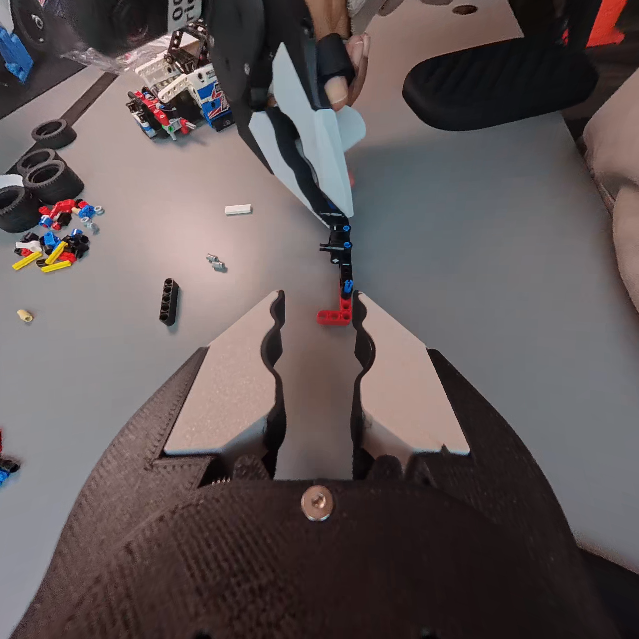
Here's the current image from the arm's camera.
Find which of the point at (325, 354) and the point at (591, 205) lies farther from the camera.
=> point at (591, 205)
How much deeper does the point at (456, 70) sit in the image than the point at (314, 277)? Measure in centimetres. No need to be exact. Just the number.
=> 8
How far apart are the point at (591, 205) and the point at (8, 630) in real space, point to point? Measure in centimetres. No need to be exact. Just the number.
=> 45
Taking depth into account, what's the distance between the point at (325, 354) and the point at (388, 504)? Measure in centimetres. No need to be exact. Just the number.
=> 13
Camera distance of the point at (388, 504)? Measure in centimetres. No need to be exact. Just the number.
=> 5
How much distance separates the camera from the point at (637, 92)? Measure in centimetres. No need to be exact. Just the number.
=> 18
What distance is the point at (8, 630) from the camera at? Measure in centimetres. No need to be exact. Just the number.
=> 13
